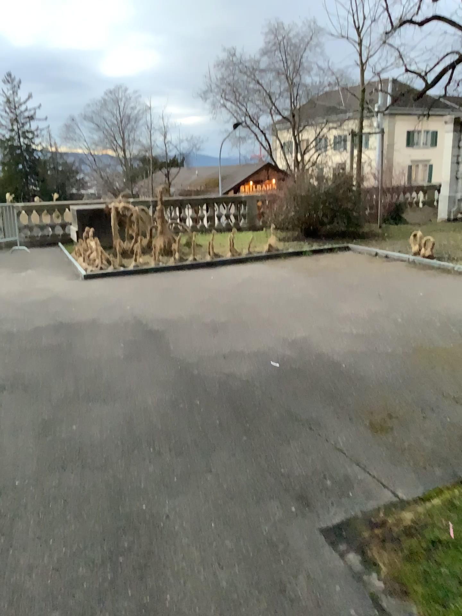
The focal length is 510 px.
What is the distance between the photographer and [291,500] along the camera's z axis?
241 centimetres

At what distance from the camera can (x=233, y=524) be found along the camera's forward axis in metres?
2.24

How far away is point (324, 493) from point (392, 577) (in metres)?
0.56

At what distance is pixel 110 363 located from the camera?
4258 mm

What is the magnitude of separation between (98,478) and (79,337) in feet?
8.49

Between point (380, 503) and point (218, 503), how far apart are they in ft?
2.46

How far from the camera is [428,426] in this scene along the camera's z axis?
10.0ft

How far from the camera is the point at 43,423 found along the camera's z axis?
10.5 feet

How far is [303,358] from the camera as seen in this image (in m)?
4.27

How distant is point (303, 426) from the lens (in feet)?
10.2

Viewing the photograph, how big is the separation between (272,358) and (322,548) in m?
2.26

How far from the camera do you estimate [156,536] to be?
2172mm

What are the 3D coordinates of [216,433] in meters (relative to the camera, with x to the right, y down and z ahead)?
(-0.08, 0.79, 3.05)

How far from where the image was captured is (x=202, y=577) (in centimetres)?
194

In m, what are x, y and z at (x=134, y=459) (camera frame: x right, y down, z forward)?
(-0.52, 0.86, 2.77)

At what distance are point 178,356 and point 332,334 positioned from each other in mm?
1508

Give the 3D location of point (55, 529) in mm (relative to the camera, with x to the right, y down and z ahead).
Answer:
(-760, 993, 2227)

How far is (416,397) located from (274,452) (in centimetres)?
120
